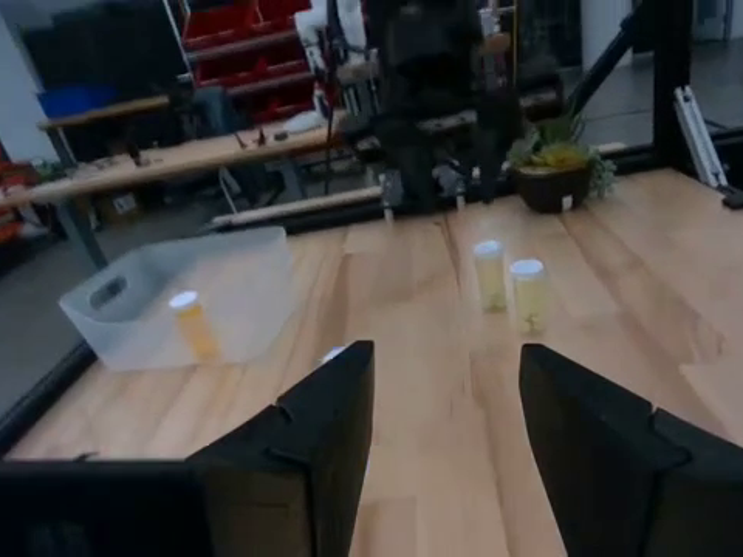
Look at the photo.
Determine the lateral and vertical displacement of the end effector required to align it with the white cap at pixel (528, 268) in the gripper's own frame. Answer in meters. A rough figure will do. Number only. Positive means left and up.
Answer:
[-0.08, -0.07]
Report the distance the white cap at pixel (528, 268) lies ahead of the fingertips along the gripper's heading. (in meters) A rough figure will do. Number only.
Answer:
0.28
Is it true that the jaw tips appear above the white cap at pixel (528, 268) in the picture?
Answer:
no
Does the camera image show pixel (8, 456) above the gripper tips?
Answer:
no
